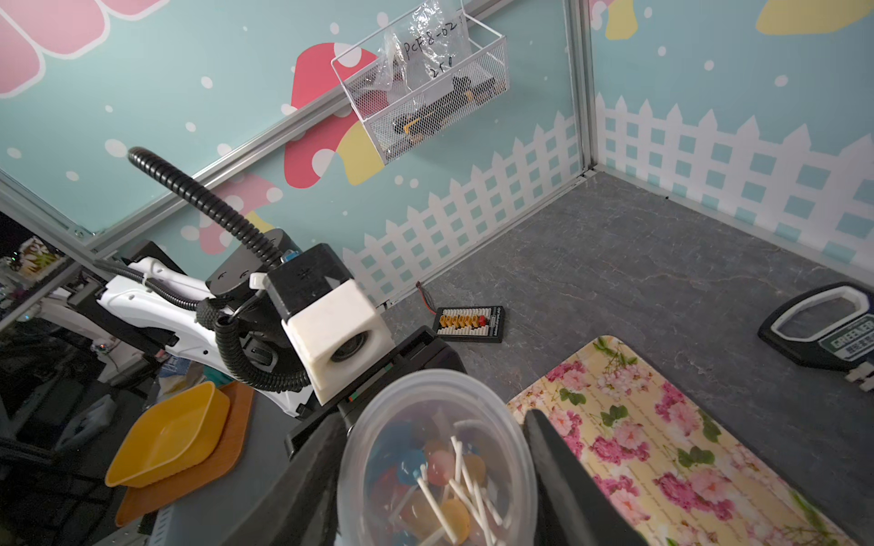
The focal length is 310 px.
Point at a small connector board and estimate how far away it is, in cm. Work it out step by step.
Position in the image: (459, 323)
Opposite edges: (435, 321), (503, 324)
Span in the image = √((503 − 435)² + (324 − 321)²) = 68 px
Actual span ≈ 14.1 cm
Distance from the camera = focal length × actual span ÷ span in the image = 310 × 14.1 ÷ 68 = 64.3 cm
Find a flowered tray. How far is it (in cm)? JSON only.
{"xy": [681, 478], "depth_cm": 35.3}
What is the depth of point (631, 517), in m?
0.349
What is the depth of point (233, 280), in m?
0.188
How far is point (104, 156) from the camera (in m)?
0.504
